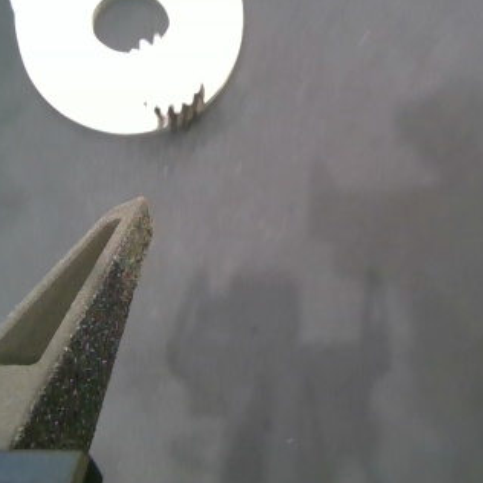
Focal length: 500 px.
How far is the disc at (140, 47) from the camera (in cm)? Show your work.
Physical size ~ 13.7 cm
Edges: (19, 47), (240, 47)
Apparent size = 240 - 19 = 221 px
Depth = focal length * physical size / apparent size = 500 * 13.7 / 221 = 31.0 cm
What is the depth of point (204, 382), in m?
0.301
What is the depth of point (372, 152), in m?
0.317
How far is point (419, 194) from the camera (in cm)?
31.6
